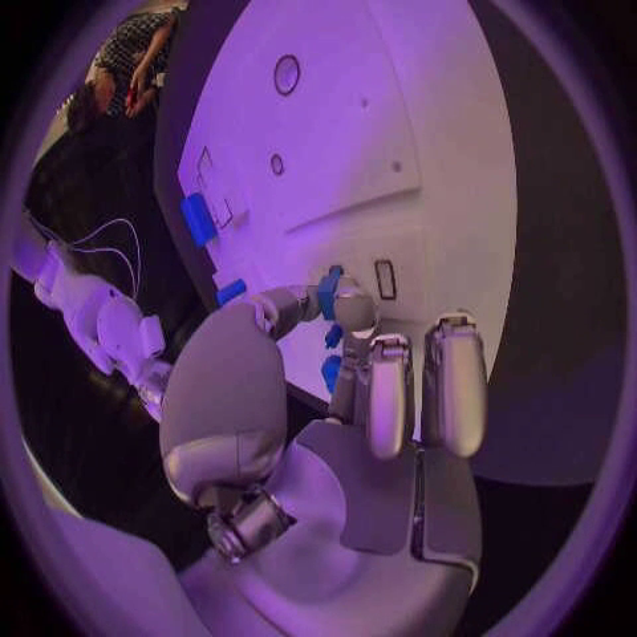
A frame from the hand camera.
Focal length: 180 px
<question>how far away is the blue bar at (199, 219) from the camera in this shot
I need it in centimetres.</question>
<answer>Around 20.2 cm</answer>
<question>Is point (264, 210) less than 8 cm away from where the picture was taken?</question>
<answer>No</answer>
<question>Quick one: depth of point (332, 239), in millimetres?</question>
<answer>Around 126 mm</answer>
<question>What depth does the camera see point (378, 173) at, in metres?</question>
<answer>Around 0.082 m</answer>
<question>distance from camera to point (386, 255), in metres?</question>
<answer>Around 0.105 m</answer>
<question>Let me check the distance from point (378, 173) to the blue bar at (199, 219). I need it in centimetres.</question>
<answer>Around 24.0 cm</answer>
